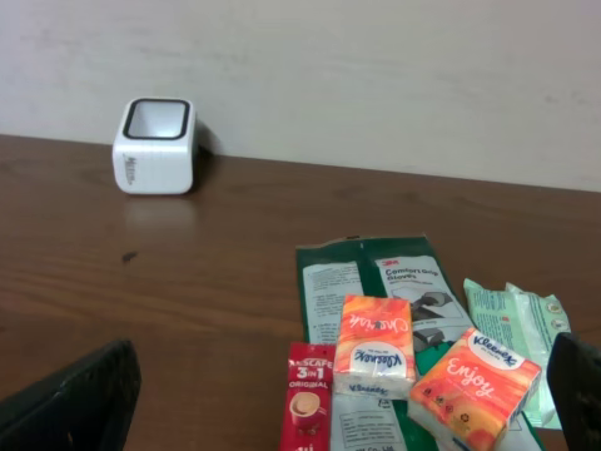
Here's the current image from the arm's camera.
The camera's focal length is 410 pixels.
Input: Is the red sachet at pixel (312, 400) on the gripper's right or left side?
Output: left
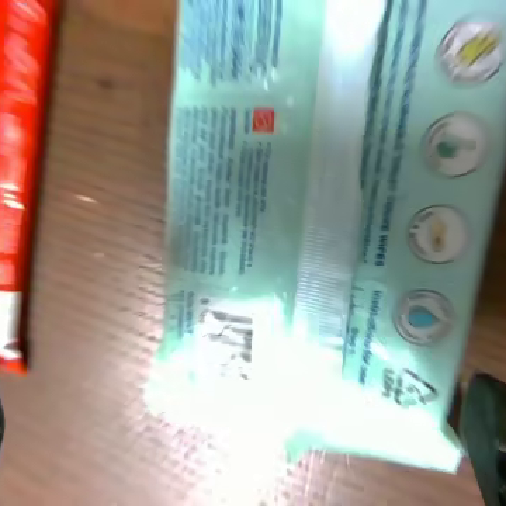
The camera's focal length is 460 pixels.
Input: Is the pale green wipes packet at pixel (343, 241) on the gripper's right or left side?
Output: right
